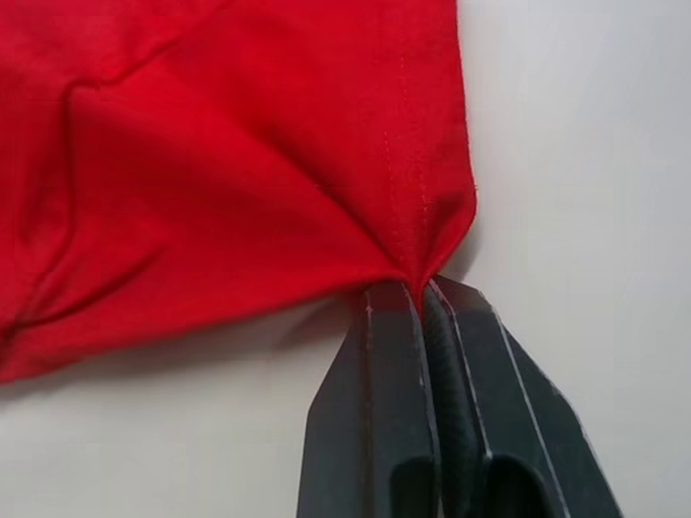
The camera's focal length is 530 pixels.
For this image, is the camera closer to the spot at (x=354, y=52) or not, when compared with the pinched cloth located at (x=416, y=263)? Nope.
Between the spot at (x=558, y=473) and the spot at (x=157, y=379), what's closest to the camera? The spot at (x=558, y=473).
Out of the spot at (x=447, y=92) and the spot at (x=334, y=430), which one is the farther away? The spot at (x=447, y=92).
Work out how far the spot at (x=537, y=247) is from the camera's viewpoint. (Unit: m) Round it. 0.10 m.
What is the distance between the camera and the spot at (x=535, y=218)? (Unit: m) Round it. 0.11 m.
